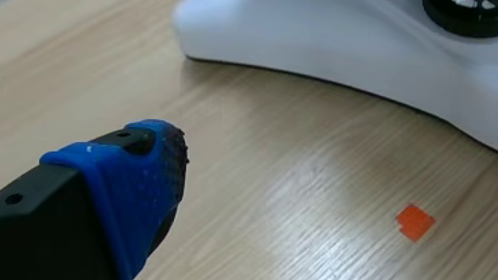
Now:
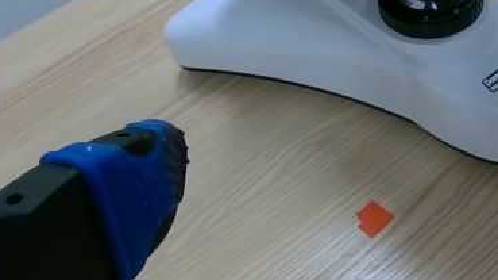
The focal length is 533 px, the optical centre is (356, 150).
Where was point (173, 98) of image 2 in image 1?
[179, 90]
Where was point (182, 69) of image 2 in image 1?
[187, 59]
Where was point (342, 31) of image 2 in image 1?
[380, 26]
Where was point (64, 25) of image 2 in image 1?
[40, 5]
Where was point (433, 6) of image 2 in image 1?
[487, 4]
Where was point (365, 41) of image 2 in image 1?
[406, 37]
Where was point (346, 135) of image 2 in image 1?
[375, 135]
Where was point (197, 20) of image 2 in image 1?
[212, 8]
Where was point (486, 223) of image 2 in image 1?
out of view
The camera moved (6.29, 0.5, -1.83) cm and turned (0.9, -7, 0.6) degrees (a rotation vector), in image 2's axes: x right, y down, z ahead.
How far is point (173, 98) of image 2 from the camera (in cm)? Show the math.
Same point in image 1: (179, 90)
Lens distortion: small
Corrected for the turn = (179, 90) rotated by (-0.9, 7, -0.6) degrees = (248, 102)
Shift in x = 248 - 173 = 75 px
Pixels from centre = 248 - 356 = -108 px
Depth = (focal length × move right - pixels from centre × move ahead) / shift = (533 × 6.29 - (-108) × (-1.83)) / 75 = (3352.57 - 197.64) / 75 = 3154.93 / 75 = 42.1 cm
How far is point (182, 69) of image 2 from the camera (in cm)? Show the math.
Same point in image 1: (187, 59)
Lens distortion: small
Corrected for the turn = (187, 59) rotated by (-0.9, 7, -0.6) degrees = (256, 72)
Shift in x = 256 - 182 = 74 px
Pixels from centre = 256 - 356 = -100 px
Depth = (focal length × move right - pixels from centre × move ahead) / shift = (533 × 6.29 - (-100) × (-1.83)) / 74 = (3352.57 - 183) / 74 = 3169.57 / 74 = 42.8 cm
